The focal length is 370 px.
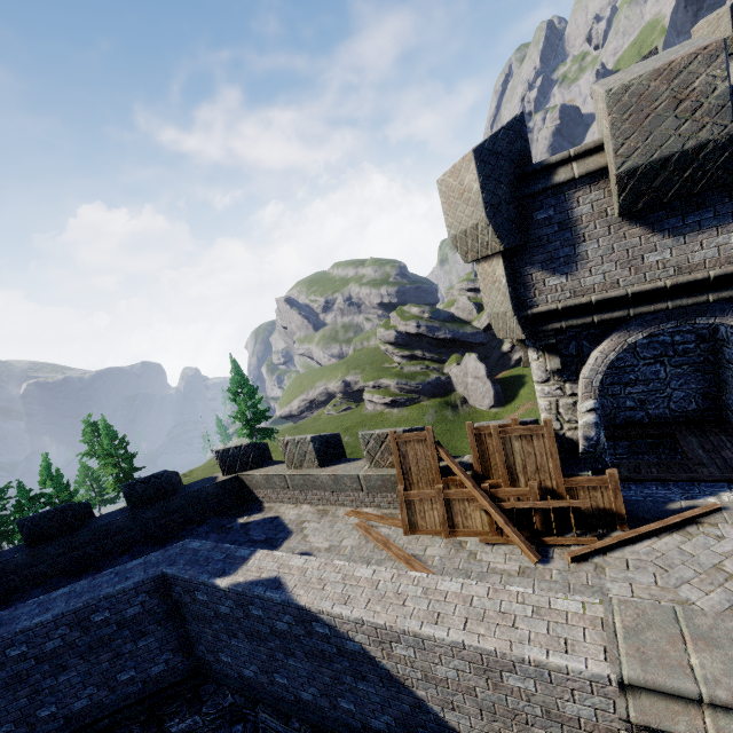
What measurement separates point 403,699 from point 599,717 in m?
2.67

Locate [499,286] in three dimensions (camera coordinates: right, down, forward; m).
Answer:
(2.62, -1.57, 7.21)

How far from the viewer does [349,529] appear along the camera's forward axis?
30.6 feet

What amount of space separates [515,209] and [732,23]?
67.2 ft

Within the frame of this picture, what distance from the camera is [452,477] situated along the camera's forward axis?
8.45 metres

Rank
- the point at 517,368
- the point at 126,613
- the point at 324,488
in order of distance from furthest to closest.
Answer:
1. the point at 517,368
2. the point at 324,488
3. the point at 126,613

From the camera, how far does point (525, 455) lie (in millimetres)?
7598

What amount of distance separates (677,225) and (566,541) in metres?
5.76

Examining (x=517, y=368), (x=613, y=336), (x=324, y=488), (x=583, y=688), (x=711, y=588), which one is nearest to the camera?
(x=583, y=688)

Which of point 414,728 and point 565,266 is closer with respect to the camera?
point 414,728

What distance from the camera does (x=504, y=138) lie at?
21.2 ft

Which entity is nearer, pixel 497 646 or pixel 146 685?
pixel 497 646

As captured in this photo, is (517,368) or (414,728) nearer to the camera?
(414,728)

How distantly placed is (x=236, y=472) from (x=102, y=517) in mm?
4336

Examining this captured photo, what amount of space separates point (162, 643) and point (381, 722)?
526cm

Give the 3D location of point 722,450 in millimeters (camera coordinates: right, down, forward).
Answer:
(8225, 1947, 8477)

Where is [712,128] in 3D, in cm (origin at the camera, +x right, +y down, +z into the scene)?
(470, -322, 497)

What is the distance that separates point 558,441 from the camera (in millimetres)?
7969

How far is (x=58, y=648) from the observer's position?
7.52 metres

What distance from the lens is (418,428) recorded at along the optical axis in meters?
10.1

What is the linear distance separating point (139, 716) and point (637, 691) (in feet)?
33.0

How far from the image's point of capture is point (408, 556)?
25.4 ft

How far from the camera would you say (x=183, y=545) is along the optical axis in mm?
8680
